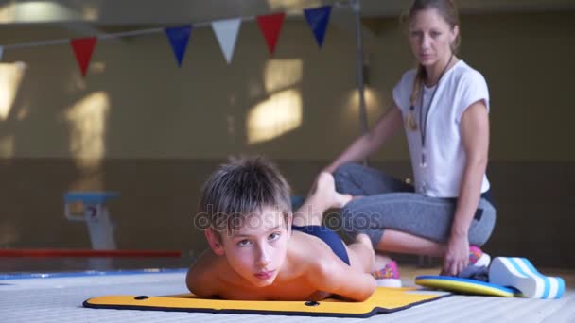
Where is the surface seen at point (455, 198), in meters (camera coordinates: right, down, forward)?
(0.60, 0.13, 2.75)

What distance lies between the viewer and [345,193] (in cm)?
281

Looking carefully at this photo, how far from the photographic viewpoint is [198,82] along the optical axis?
7.40 metres

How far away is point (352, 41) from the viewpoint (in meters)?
6.95

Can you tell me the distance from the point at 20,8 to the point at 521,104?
4263 millimetres

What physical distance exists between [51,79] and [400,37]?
3439mm

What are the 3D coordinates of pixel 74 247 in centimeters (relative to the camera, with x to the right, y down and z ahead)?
(-207, 84, 751)

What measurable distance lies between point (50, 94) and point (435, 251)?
572 centimetres

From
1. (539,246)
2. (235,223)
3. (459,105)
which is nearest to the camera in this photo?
(235,223)

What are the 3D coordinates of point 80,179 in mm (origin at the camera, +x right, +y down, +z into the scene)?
(-2033, 181, 7602)

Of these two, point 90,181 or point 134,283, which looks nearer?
point 134,283

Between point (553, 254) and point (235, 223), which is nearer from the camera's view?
point (235, 223)

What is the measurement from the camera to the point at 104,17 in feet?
19.7

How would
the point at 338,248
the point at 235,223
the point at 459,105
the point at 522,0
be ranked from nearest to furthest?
the point at 235,223 < the point at 338,248 < the point at 459,105 < the point at 522,0

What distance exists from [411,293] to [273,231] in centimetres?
75

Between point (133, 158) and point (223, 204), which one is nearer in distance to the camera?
point (223, 204)

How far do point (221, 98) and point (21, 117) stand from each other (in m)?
2.07

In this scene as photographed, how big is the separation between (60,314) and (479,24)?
5.64 metres

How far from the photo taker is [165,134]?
24.6 feet

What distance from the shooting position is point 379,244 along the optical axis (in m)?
2.76

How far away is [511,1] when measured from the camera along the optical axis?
557 centimetres

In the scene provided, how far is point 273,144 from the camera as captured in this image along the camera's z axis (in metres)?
7.16

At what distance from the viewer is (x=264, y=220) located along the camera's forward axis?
66.4 inches
